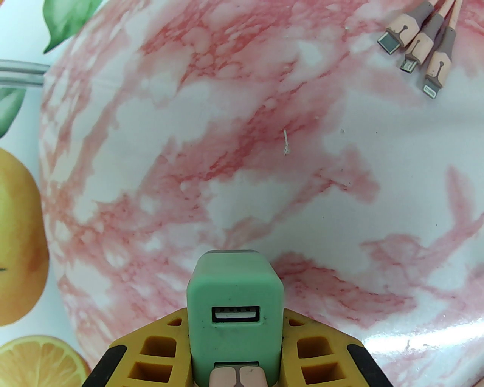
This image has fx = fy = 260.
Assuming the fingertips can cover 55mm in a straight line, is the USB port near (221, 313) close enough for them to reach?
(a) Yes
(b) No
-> (a) Yes
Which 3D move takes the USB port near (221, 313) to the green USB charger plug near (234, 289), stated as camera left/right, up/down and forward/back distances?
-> Right: 4mm, up: 7mm, forward: 0mm.
